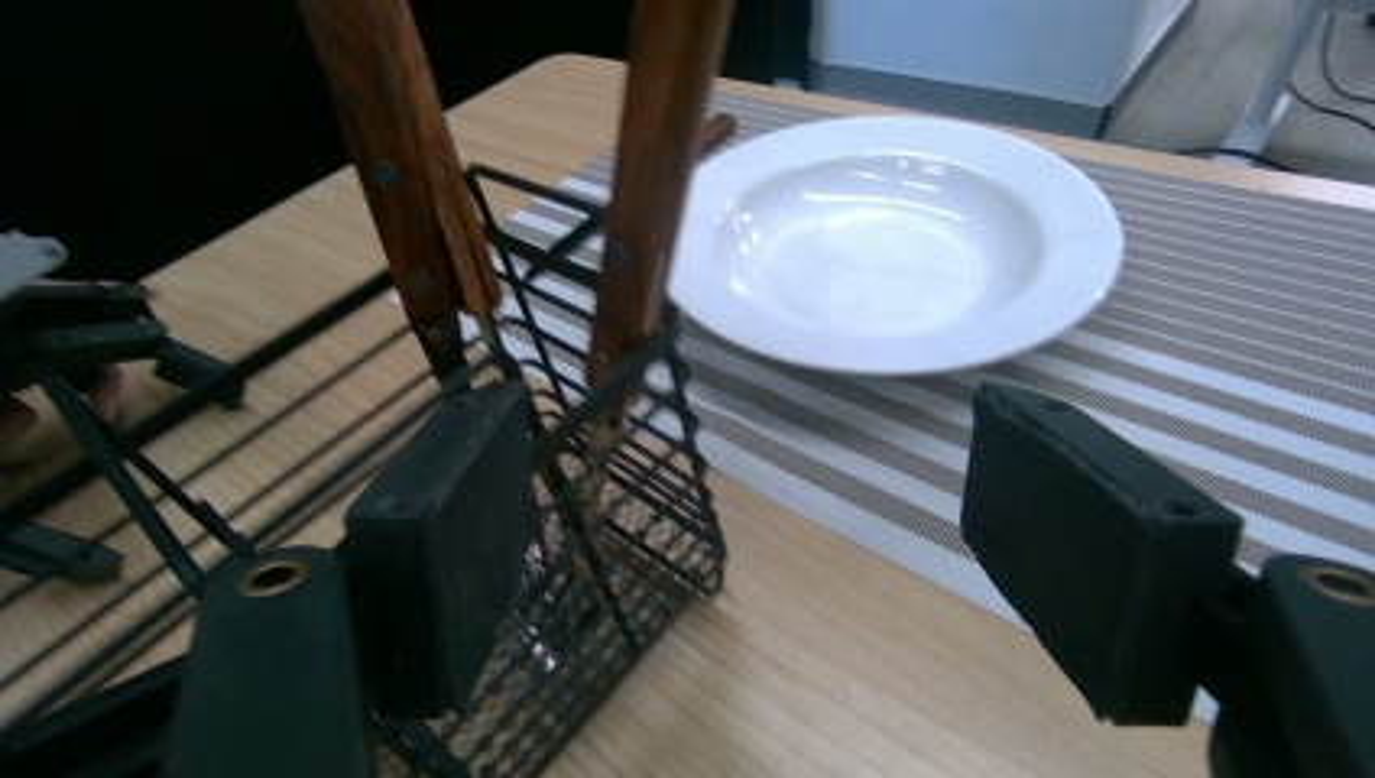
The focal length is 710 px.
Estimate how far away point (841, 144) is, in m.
0.399
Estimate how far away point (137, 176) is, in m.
0.980
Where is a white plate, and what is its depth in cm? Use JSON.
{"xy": [899, 244], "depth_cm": 36.6}
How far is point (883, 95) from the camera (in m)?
1.970
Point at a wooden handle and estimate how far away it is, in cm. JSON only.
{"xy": [364, 34], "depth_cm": 15.4}
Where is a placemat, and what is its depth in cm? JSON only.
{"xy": [1220, 358], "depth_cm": 29.3}
